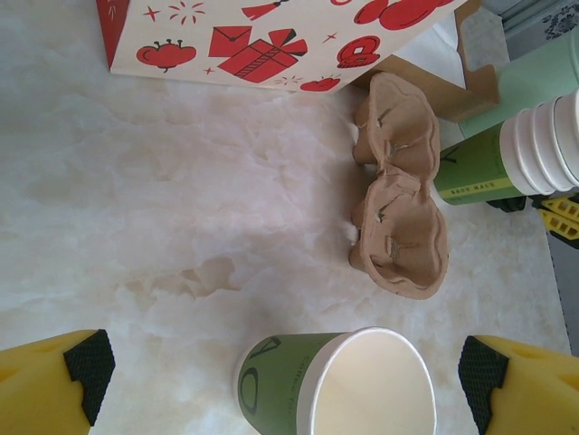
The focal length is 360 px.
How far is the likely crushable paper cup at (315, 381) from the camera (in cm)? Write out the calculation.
Real span ≈ 12.3 cm
Endpoints: (234, 381), (430, 381)
Span in pixels = 430 - 234 = 196 px
Depth = focal length · real span / span in pixels = 360 · 12.3 / 196 = 22.6 cm
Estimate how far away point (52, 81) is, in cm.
22.2
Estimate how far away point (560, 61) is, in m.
0.39
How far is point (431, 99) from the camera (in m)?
0.42
